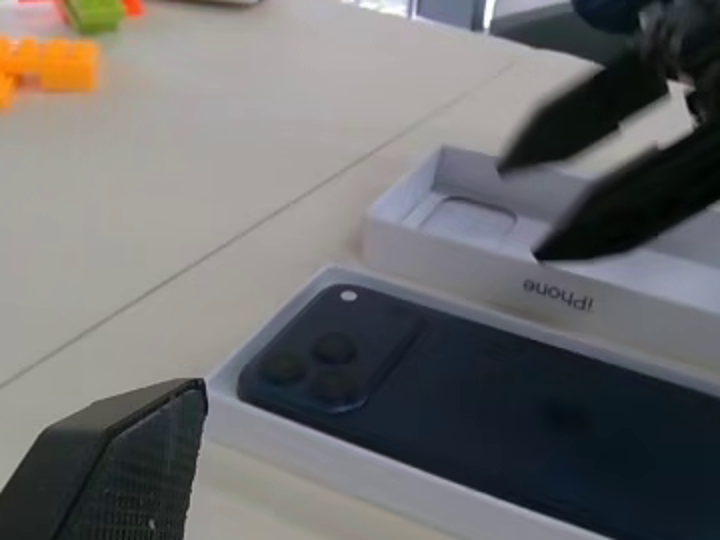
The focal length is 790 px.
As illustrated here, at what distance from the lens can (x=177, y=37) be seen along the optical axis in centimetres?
60.2

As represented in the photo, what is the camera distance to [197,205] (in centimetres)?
38.2

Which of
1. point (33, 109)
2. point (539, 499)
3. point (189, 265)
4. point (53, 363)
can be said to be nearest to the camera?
point (539, 499)

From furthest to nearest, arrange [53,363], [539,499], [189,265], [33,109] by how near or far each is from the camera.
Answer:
[33,109] > [189,265] > [53,363] > [539,499]

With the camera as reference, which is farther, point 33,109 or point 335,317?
point 33,109

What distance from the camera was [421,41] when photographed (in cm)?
64.7

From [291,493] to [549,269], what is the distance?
0.145m

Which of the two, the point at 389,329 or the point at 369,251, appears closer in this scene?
the point at 389,329

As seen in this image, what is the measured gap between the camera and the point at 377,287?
12.15 inches

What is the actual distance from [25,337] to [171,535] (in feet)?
0.728

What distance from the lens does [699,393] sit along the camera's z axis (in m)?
0.255

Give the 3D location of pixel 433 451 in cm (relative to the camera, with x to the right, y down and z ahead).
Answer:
(2.2, 5.3, 22.7)

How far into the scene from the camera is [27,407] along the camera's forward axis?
0.257 metres

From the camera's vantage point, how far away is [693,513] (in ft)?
0.688

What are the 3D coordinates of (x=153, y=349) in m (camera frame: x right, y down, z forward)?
(-0.074, 0.029, 0.287)

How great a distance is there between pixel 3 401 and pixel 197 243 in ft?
0.383

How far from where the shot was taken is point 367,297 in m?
0.295

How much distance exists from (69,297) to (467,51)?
1.389ft

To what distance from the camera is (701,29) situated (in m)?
0.264

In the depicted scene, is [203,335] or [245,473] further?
[203,335]

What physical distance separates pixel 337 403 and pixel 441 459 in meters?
0.038

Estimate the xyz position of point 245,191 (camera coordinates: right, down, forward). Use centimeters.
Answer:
(-5.6, -3.8, 39.8)
